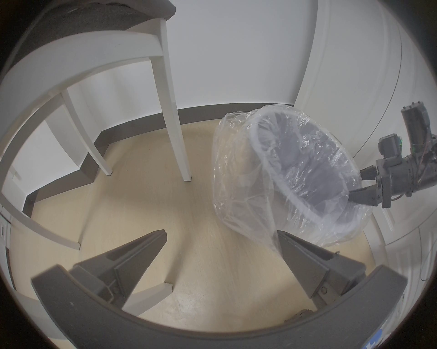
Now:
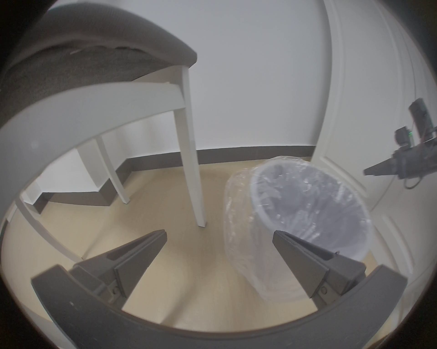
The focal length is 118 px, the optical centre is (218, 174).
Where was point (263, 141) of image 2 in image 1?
[242, 98]
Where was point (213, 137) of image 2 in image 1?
[190, 95]
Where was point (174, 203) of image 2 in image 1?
[157, 164]
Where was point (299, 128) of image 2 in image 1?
[279, 86]
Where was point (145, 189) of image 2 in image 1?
[126, 157]
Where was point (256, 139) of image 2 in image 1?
[235, 96]
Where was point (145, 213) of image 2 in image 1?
[130, 179]
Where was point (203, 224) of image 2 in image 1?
[188, 178]
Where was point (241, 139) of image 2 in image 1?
[219, 96]
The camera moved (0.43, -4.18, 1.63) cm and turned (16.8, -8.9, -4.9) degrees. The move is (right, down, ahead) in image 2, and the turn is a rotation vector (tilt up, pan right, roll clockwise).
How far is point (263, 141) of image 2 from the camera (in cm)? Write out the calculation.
In image 1: (242, 98)
Lens distortion: too large to triangulate
Depth ≈ 67.5 cm
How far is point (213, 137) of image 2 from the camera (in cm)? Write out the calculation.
In image 1: (190, 95)
Lens distortion: too large to triangulate
Depth ≈ 62.3 cm
